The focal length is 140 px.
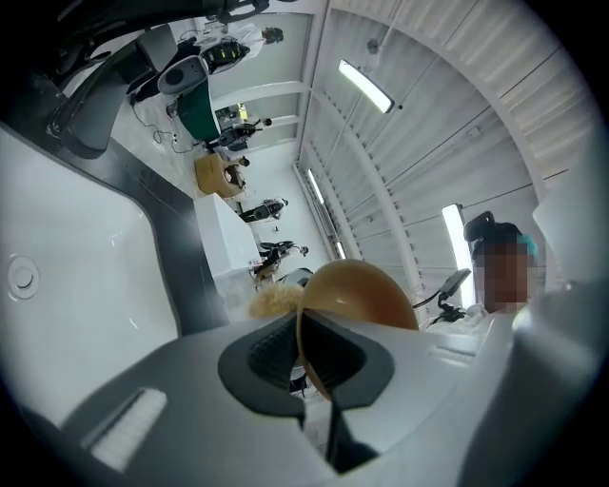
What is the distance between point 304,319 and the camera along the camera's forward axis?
0.317 ft

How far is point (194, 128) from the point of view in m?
1.93

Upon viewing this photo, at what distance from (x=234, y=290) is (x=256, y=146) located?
4012 millimetres

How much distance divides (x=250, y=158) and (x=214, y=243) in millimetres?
3923

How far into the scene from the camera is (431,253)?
1.66 metres

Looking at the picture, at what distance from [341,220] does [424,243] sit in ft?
7.14

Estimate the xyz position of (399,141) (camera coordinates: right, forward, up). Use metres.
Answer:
(1.350, 1.528, 1.358)

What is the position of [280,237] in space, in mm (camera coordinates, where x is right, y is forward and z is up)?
(-622, 4234, 67)

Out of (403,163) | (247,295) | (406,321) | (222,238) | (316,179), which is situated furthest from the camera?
(316,179)

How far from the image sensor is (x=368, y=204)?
268.3 cm

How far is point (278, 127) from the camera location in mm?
3487

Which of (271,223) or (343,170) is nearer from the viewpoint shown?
(343,170)

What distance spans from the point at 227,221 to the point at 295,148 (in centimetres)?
401.2

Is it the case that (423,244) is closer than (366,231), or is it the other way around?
(423,244)

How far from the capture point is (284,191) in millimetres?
4438

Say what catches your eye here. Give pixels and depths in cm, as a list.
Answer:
- tan bowl (366,294): 14.0 cm

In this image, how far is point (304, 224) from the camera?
14.347ft

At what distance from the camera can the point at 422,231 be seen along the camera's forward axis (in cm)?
171.8
